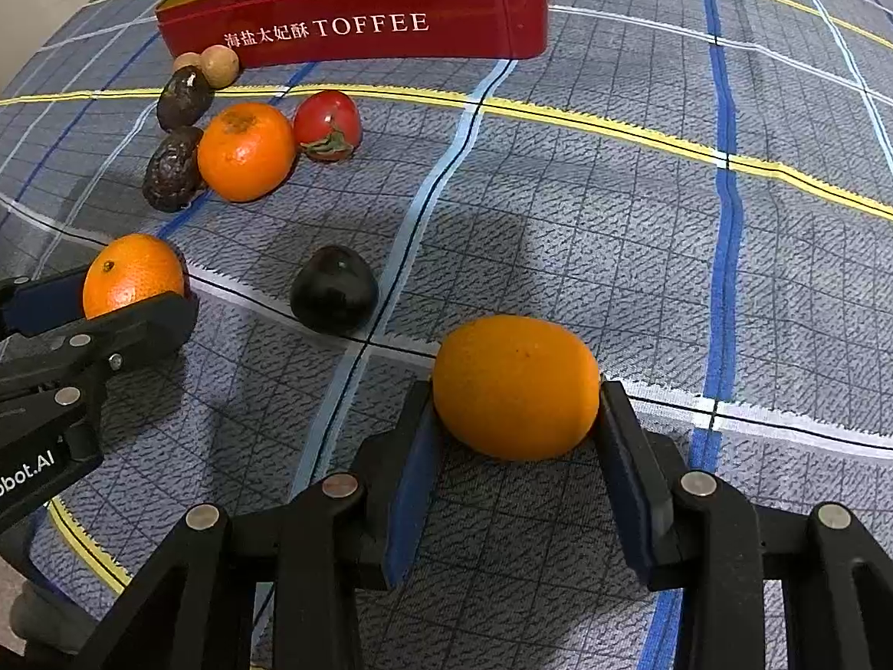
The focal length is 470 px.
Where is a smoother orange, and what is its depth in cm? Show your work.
Pixel: (516, 386)
Edge pixels: (431, 381), (599, 394)
Apparent size = sqrt((599 - 431)^2 + (394 - 381)^2) = 169 px
Physical size: about 3.9 cm
Distance from the camera = focal length * physical size / apparent size = 470 * 3.9 / 169 = 10.8 cm
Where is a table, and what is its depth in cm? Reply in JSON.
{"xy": [825, 254], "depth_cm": 15.4}
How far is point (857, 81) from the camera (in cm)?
22.4
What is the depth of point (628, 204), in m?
0.164
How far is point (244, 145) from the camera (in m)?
0.147
